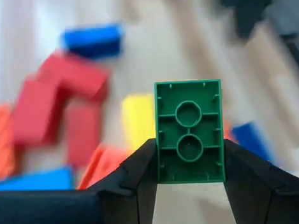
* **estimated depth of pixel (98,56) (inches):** 10.0
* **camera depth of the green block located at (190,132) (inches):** 3.7
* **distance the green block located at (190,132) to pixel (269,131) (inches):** 8.1
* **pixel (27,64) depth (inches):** 9.3
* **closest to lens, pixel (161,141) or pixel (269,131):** pixel (161,141)
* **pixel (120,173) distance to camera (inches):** 2.7
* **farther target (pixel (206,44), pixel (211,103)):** pixel (206,44)
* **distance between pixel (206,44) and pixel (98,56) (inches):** 6.2
